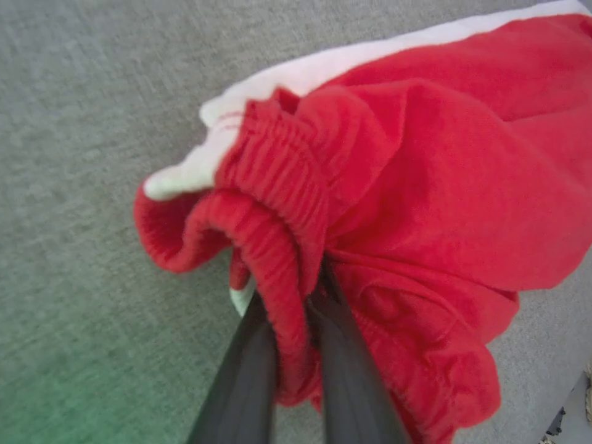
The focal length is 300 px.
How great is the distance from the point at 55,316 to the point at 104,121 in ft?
0.18

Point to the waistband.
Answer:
(280,185)

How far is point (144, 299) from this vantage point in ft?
0.29

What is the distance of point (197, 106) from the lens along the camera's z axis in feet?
0.32

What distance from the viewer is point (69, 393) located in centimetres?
8.3

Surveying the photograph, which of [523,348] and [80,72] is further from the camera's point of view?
[523,348]

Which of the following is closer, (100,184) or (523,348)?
(100,184)

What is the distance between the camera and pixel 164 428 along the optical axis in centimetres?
8.9

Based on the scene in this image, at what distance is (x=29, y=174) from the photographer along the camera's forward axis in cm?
8.4

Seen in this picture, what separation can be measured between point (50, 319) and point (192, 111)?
72 millimetres

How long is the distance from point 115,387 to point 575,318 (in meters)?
0.22

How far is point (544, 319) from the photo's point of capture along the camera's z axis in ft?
0.49

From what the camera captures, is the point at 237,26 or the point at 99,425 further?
the point at 237,26

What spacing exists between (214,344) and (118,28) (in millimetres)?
104

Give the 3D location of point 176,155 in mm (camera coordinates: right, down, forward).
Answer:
(-37, -21, 95)

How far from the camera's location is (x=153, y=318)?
90mm

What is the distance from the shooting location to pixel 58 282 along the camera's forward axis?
0.275ft

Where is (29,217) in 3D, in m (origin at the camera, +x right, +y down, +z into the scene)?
(-0.073, -0.001, 0.083)
